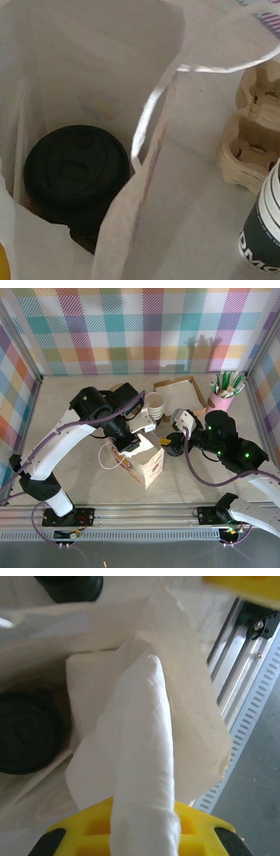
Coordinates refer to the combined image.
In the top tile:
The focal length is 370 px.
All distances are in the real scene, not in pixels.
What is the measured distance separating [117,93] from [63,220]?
11.5 centimetres

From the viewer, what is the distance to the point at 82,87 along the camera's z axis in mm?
328

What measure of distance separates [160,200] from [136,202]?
0.29 metres

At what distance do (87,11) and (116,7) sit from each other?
22mm

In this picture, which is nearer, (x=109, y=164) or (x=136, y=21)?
(x=136, y=21)

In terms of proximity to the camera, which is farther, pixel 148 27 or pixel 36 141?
pixel 36 141

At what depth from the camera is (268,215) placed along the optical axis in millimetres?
346

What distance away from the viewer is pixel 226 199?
0.47 metres

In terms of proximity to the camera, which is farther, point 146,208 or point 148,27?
point 146,208

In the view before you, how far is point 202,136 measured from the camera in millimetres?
535

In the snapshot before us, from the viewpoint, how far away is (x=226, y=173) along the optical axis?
44.9 cm

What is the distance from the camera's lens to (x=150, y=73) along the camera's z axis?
30.1 cm

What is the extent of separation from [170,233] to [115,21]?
0.861ft

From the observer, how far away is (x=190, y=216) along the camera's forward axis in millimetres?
455

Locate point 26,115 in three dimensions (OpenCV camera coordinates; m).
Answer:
(-0.097, -0.021, 0.324)

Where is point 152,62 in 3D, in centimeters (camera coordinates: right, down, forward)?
(1.0, -6.1, 29.2)

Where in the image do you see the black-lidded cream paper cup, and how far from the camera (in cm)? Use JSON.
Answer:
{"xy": [77, 169], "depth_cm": 31.1}

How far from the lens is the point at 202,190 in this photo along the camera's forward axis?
0.48 meters
